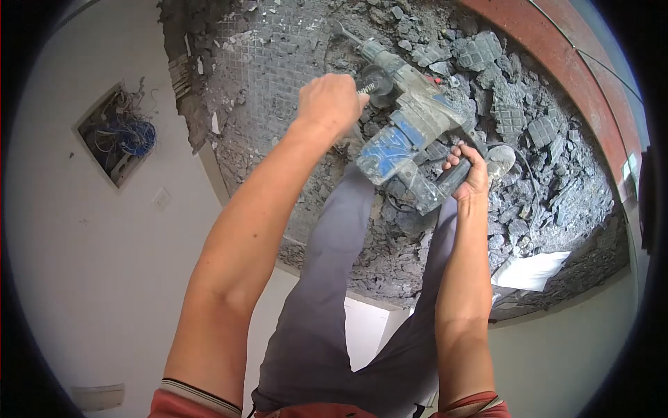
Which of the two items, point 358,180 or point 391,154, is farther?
point 358,180

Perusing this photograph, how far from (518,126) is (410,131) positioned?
328 mm

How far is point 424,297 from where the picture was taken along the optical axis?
0.428 metres

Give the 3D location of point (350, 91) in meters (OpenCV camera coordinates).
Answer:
(0.027, -0.144, 0.254)

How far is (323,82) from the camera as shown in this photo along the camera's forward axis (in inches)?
10.19

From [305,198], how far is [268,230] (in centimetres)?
83.0

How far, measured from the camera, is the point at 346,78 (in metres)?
0.255

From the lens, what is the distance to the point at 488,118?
42.0 centimetres

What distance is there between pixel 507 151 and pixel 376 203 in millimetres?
536

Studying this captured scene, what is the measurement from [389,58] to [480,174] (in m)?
0.297

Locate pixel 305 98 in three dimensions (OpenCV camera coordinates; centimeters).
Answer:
(-3.3, -13.6, 26.0)

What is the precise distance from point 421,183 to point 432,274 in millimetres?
226

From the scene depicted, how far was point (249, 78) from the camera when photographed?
0.597 m

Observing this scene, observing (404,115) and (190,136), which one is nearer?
(404,115)

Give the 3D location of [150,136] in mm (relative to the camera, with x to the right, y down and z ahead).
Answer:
(-545, -193, 450)

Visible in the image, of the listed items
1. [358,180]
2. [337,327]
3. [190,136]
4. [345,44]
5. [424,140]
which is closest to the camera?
[424,140]

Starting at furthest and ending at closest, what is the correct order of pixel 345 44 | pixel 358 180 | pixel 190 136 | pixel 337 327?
pixel 190 136, pixel 358 180, pixel 345 44, pixel 337 327

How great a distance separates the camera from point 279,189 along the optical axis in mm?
221

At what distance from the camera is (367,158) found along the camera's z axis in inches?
15.76

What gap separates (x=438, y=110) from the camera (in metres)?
0.341

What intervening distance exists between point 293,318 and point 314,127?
37.5 cm

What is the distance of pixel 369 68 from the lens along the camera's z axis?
342mm

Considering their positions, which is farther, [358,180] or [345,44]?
[358,180]
